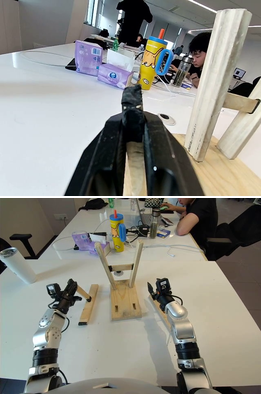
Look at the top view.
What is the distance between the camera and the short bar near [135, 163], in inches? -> The short bar near [135, 163] sits about 3.4 in away.
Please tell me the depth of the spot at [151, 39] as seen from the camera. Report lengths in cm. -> 48.3 cm from the camera.
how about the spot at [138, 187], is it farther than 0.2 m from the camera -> no
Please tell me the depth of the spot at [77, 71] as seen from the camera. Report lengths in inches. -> Looks like 17.9 in.
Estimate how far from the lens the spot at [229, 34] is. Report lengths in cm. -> It's 14.6 cm away.
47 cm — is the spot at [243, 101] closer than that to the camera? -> yes
